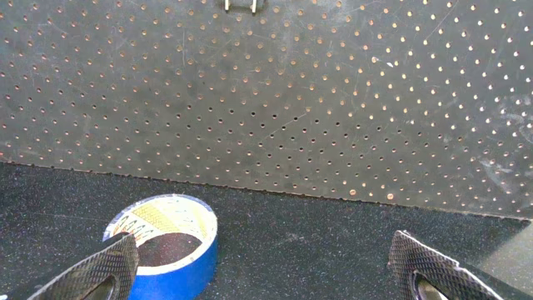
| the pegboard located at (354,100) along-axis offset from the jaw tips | 248 mm |
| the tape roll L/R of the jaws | left |
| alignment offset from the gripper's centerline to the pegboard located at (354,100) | right 103 mm, down 26 mm |
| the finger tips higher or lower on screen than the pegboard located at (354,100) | lower |
